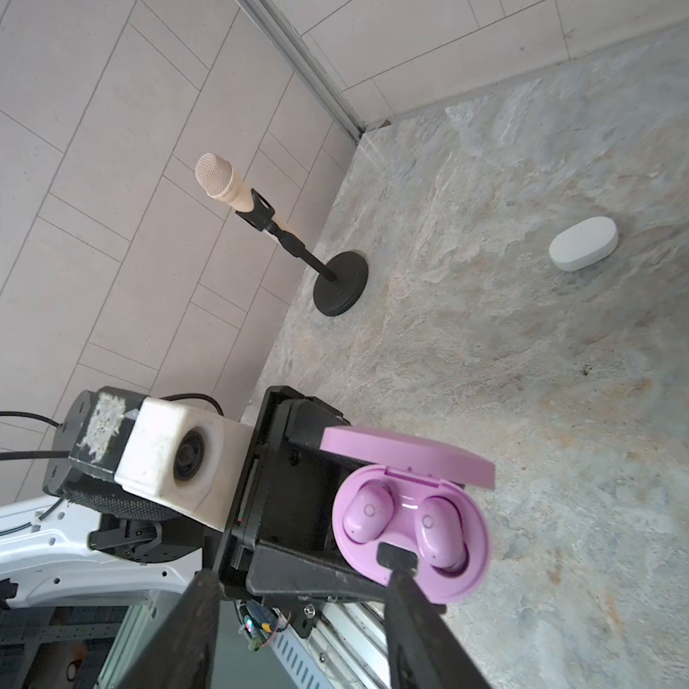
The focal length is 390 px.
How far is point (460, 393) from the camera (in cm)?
47.4
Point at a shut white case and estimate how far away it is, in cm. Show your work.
Location: (582, 243)
Endpoints: (574, 224), (594, 264)
Size in the image = √((594 − 574)² + (264 − 224)²) = 45 px
Actual size ≈ 4.5 cm
Distance from the camera = focal length × actual size ÷ size in the image = 390 × 4.5 ÷ 45 = 39.0 cm
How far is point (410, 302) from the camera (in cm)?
57.3
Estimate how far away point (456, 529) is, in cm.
12.5
